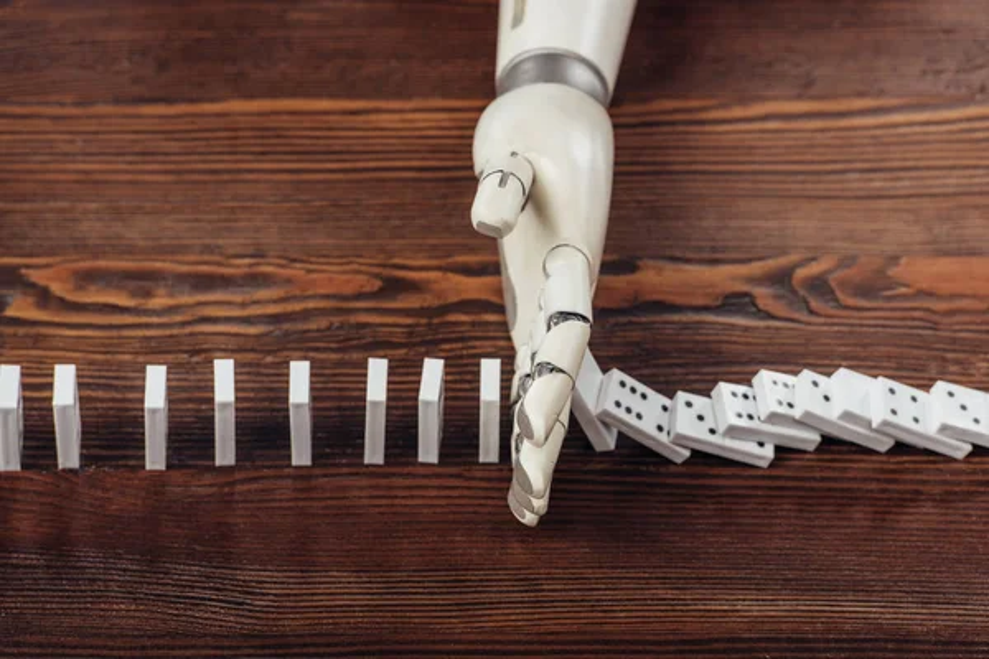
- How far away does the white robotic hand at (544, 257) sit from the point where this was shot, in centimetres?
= 103.5
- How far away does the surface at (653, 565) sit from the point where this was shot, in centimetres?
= 104.1
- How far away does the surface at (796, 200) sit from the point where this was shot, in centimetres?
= 121.0
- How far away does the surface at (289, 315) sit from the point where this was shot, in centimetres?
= 114.3
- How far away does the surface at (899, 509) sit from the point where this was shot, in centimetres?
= 107.4
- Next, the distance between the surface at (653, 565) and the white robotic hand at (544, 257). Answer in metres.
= 0.140
